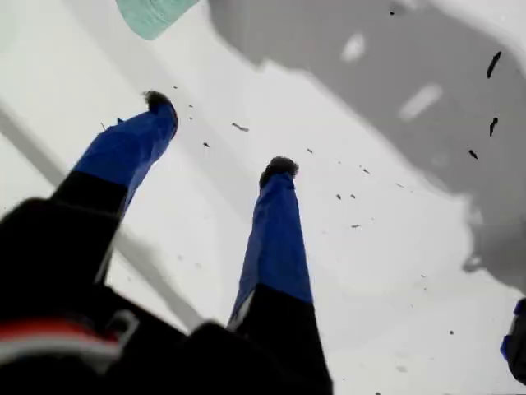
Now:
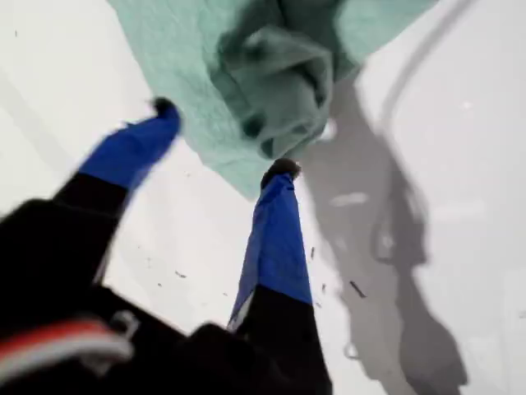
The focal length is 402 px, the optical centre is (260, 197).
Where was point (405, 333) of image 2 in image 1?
out of view
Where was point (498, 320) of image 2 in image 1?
out of view
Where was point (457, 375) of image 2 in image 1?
out of view
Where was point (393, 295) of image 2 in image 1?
out of view
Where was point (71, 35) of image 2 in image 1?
out of view
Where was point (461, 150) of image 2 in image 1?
out of view
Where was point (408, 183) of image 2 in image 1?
out of view
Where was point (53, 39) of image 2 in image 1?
out of view
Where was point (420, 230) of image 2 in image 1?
out of view
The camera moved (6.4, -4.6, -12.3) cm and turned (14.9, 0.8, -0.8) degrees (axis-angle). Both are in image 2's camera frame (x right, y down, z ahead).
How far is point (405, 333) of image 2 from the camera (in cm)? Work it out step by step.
Match in image 1: out of view, so can't triangulate
Depth by eye ≈ 30.4 cm
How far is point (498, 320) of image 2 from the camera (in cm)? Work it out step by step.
Match in image 1: out of view, so can't triangulate
Depth by eye ≈ 26.7 cm
